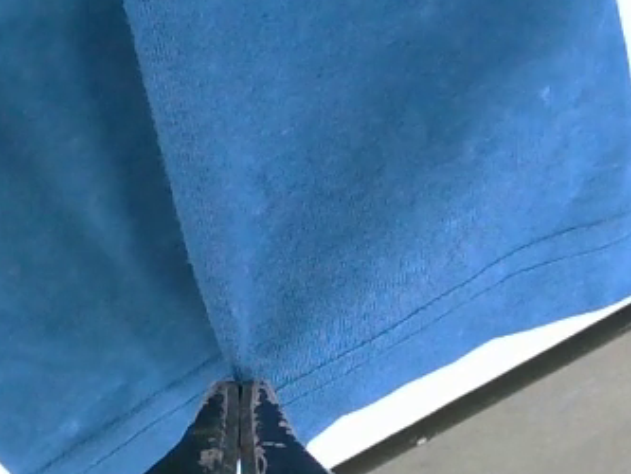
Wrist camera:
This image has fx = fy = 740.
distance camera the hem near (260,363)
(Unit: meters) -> Approximately 0.162m
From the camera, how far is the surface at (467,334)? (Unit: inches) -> Approximately 7.6in
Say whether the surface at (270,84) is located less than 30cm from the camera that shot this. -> Yes
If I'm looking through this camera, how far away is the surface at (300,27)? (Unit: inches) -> Approximately 5.7in
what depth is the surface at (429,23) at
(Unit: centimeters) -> Approximately 15.4cm
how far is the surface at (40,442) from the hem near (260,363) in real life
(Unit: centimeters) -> Approximately 6.8cm
